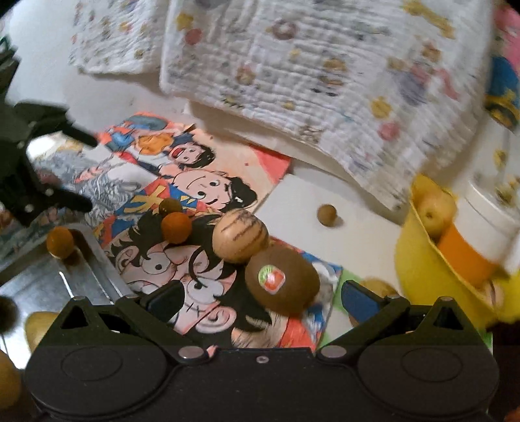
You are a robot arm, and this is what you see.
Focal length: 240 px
If a tracker's offset is estimated x minus true x (rightward positive), and it put the estimate on the orange located at x=175, y=226 when the truth was the kiwi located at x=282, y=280, is the offset negative or positive?
negative
Looking from the camera, where would a wedge on the kiwi stop it from drifting sideways into the orange located at x=175, y=226, left or right?
left
